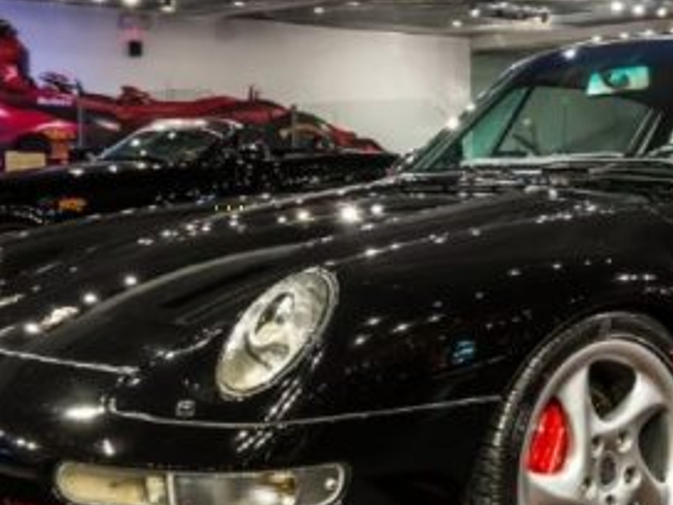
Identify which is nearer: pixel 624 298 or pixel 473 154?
pixel 624 298

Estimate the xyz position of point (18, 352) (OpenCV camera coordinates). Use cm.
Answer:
(-59, 19, 262)

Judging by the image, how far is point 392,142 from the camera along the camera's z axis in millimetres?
19887

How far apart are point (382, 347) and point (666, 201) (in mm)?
872

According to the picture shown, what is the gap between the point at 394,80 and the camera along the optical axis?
22.2m

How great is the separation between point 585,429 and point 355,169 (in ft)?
20.5

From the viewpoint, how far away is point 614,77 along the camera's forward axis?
3566mm

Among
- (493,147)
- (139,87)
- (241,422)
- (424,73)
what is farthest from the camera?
(424,73)

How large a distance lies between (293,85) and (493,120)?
55.7 feet

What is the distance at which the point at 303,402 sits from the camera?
2262 mm

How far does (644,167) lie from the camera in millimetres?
3168

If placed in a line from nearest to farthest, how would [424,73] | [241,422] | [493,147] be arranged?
[241,422] → [493,147] → [424,73]

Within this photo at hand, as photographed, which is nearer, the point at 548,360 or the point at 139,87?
the point at 548,360

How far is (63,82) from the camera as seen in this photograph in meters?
17.9

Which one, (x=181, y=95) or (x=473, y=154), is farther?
(x=181, y=95)

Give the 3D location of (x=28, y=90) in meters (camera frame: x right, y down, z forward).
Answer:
(-3.74, -1.98, 17.30)

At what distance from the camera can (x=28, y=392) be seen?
8.14 ft

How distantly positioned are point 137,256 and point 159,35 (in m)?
16.5

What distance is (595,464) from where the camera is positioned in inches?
103

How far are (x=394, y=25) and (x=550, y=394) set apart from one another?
19.3 m

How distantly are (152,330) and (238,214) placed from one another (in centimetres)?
71

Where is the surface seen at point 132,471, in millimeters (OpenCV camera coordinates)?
(-334, 362, 2277)

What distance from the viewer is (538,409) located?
2.47 meters
